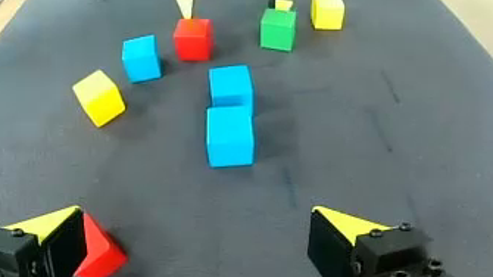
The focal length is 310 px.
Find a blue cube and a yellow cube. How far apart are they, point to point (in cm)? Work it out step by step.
Blue cube: at (142, 61), depth ≈ 27.2 cm
Yellow cube: at (99, 95), depth ≈ 23.9 cm
Gap in the image plane ≈ 4.2 cm
Depth gap = 27.2 - 23.9 = 3.3 cm
Straight-line distance = √(gap in the image plane² + depth gap²) = √(4.2² + 3.3²) = 5.3 cm
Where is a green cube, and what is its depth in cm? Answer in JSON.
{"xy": [278, 24], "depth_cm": 28.0}
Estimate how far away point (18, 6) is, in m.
2.37
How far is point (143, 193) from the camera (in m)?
0.21
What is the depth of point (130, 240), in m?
0.18
